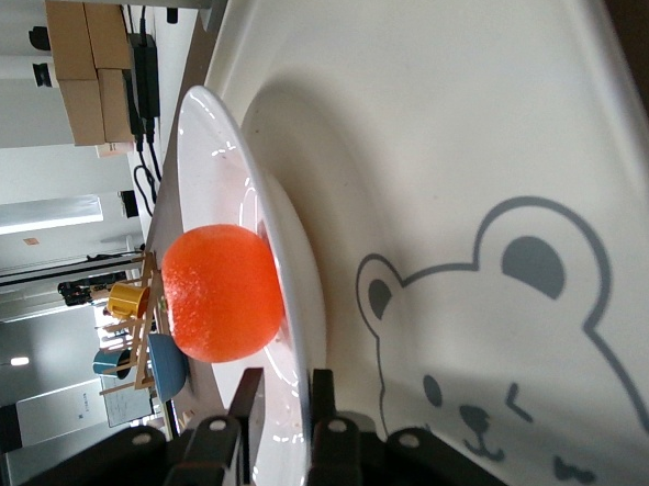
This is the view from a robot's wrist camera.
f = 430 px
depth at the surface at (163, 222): 29.5 in.
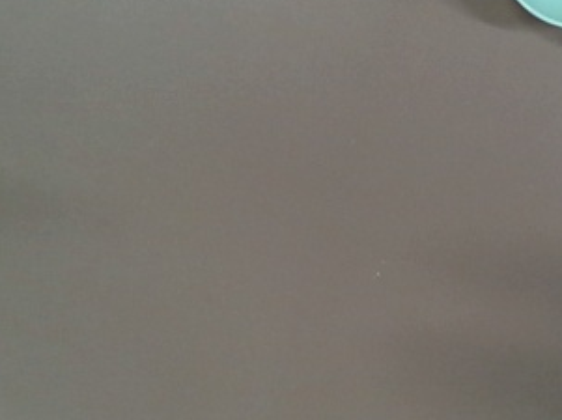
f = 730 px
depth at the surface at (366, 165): 21.6 in.
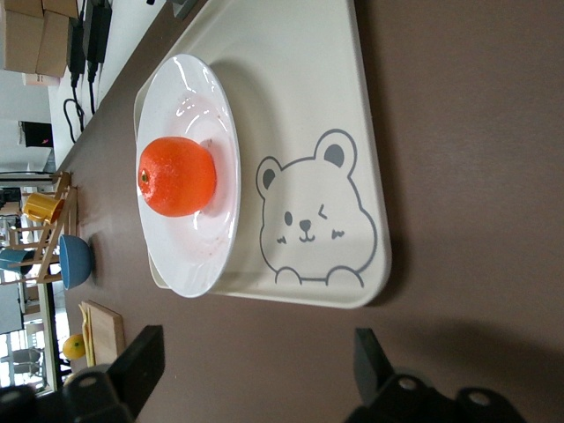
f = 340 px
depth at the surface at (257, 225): 11.4 in.
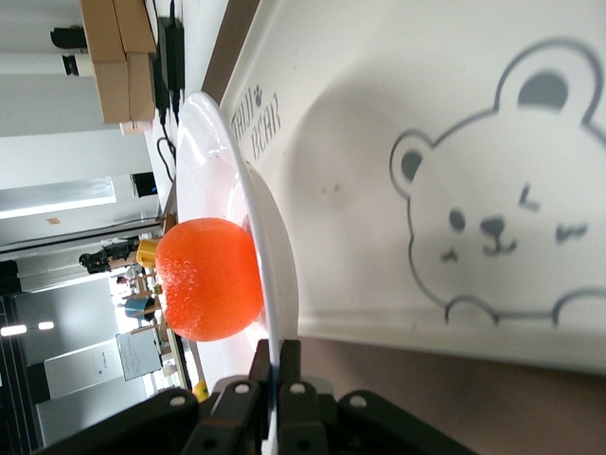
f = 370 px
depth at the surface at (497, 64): 5.6 in.
